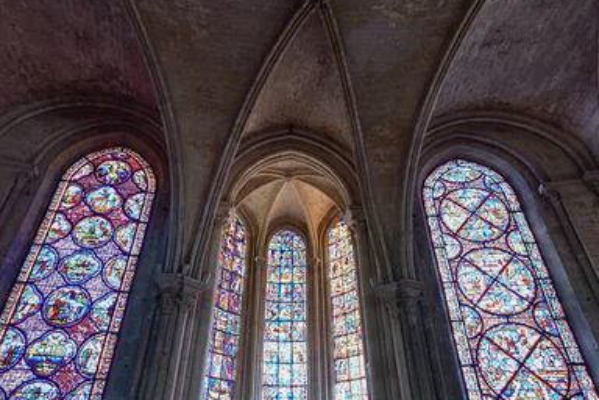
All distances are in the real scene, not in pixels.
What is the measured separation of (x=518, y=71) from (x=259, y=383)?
27.3 feet

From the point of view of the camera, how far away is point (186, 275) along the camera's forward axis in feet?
20.6

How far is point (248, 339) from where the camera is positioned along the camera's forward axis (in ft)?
28.2

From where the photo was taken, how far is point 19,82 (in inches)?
316

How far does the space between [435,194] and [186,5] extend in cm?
590

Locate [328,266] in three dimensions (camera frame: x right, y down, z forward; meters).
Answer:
(0.73, 1.70, 10.11)

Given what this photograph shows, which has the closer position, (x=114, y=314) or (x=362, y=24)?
(x=114, y=314)

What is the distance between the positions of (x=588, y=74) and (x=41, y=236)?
1070 cm

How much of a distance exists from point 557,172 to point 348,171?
4.13 meters

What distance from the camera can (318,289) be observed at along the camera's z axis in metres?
9.54

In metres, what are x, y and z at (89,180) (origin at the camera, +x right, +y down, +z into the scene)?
(-4.23, -0.37, 8.11)

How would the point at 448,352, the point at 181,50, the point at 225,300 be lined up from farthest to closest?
the point at 225,300
the point at 181,50
the point at 448,352

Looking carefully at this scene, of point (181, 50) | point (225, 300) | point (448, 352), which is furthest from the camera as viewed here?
point (225, 300)

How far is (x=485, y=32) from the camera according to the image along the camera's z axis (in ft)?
25.3

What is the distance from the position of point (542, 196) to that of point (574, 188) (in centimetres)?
60

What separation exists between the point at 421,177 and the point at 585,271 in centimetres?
335

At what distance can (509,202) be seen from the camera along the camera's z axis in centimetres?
830

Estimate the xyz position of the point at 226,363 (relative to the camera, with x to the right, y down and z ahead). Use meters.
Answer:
(-1.49, 3.37, 8.07)

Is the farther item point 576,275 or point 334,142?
point 334,142

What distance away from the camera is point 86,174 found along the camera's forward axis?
8.20 m

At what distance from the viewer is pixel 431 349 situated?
5832 millimetres

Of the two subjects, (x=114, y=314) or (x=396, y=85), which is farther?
(x=396, y=85)

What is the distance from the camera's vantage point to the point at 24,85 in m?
8.11
